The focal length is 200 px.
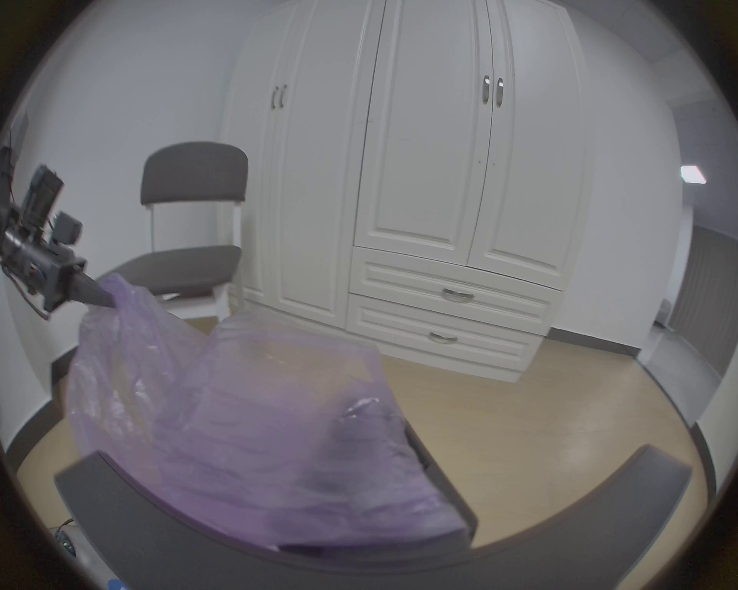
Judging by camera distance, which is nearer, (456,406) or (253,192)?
(456,406)

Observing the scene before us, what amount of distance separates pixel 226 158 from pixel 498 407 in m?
1.300

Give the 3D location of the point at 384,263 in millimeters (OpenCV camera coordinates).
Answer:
(55, -113, 693)

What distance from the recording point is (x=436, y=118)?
1.564 feet

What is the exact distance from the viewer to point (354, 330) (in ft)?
2.776

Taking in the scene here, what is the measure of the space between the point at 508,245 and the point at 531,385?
65.4 centimetres

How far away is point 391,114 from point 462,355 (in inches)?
35.76

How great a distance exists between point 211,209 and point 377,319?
1036 mm

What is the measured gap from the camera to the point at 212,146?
17.67 inches

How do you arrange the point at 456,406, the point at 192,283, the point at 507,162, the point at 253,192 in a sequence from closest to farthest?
the point at 192,283 → the point at 507,162 → the point at 456,406 → the point at 253,192

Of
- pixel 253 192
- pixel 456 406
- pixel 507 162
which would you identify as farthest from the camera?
pixel 253 192

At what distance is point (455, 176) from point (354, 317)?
0.634 metres

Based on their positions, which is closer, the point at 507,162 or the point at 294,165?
the point at 507,162

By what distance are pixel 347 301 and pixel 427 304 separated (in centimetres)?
31.2

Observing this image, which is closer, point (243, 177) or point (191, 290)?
point (191, 290)

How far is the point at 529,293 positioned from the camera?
57.6cm

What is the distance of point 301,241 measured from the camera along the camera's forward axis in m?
0.761

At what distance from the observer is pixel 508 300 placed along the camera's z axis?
60.6cm

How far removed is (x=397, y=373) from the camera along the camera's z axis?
759 mm

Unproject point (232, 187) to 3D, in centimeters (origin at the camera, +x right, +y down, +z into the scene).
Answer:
(-45.6, -35.9, 53.0)

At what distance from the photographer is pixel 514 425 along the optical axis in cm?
52.7

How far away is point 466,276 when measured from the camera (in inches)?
24.65

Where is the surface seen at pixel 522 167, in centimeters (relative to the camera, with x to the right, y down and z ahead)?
(47.7, -39.8, 45.4)
